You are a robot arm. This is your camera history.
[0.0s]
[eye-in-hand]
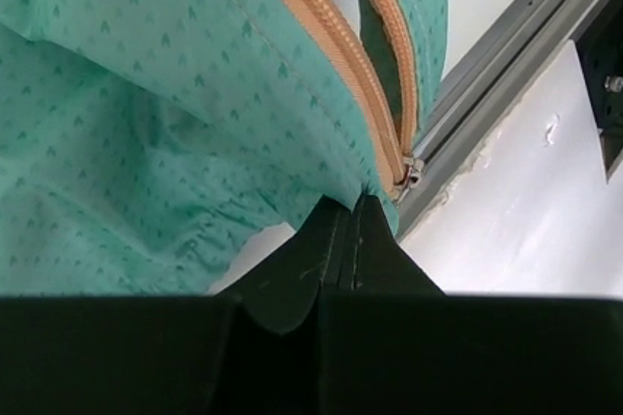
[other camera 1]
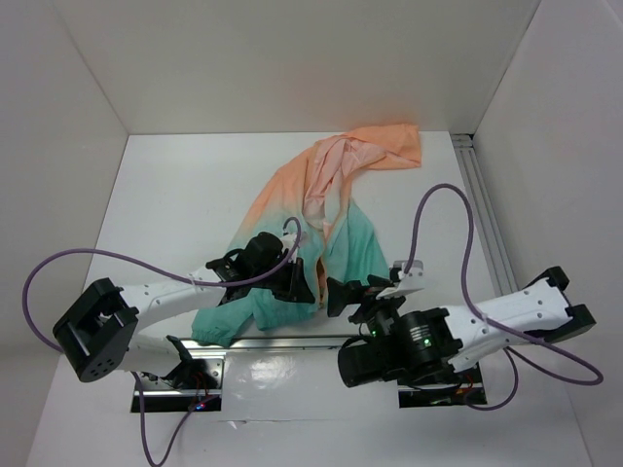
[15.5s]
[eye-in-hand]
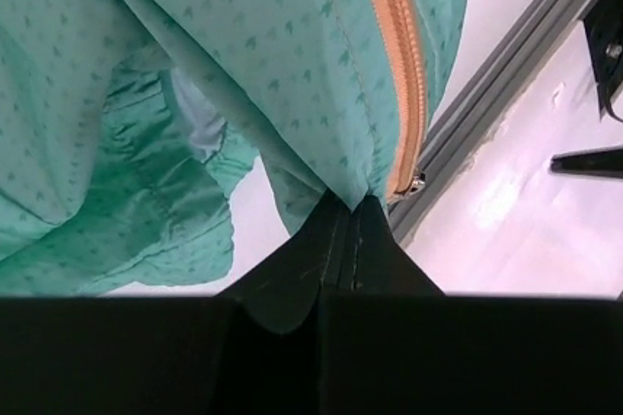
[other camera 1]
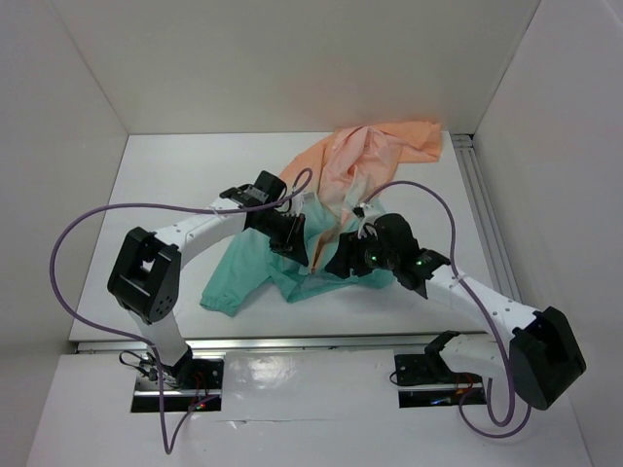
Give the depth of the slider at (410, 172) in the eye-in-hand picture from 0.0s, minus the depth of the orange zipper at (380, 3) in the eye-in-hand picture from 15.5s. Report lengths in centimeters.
3.4 cm.
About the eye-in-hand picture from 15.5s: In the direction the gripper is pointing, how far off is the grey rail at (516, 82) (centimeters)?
Approximately 18.6 cm.
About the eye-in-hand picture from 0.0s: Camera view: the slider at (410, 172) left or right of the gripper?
Right.
